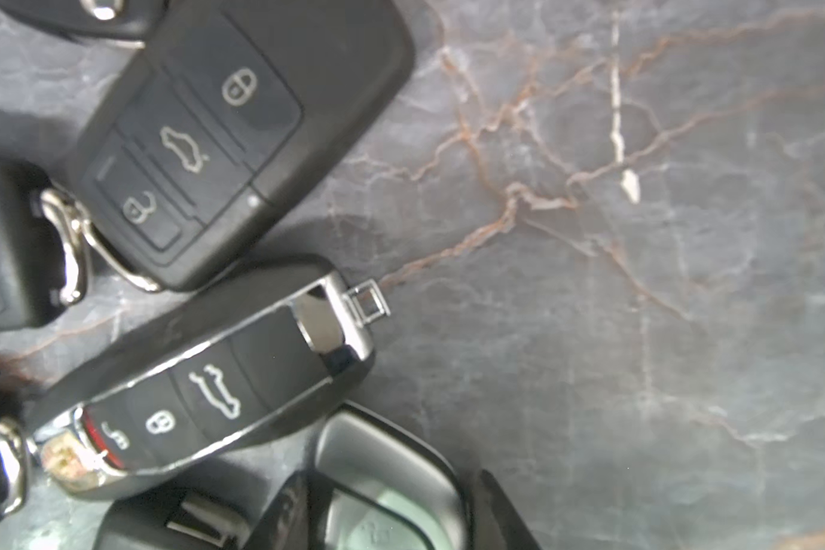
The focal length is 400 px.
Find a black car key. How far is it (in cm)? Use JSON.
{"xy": [225, 375], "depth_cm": 7.2}
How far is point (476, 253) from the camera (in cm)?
8.5
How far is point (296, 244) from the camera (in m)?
0.086
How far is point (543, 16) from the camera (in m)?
0.075
